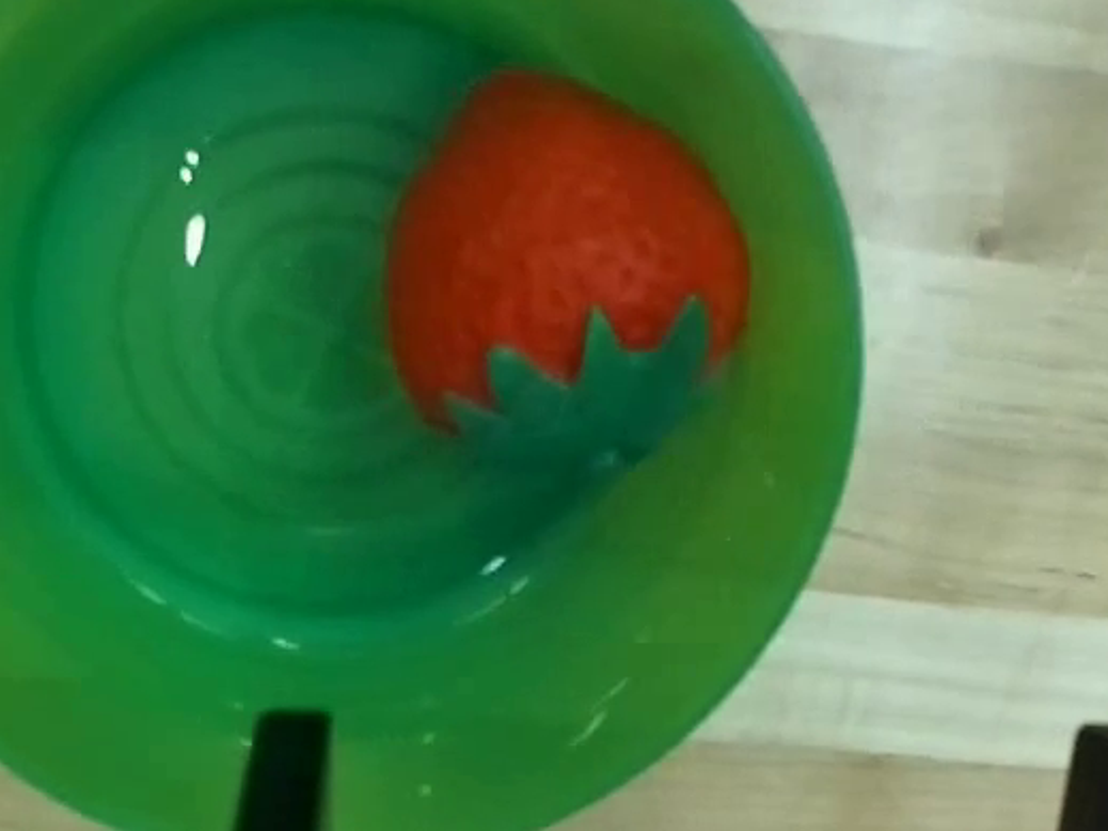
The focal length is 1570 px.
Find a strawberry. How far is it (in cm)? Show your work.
Location: (568, 244)
Opposite edges: (473, 444), (650, 124)
Apparent size = sqrt((650 - 473)^2 + (444 - 124)^2) = 366 px
Physical size: about 4.4 cm
Depth = focal length * physical size / apparent size = 1570 * 4.4 / 366 = 18.9 cm
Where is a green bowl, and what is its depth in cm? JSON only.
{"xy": [161, 526], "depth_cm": 22.5}
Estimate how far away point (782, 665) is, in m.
0.25
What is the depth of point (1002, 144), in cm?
21.7
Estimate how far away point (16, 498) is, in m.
0.21
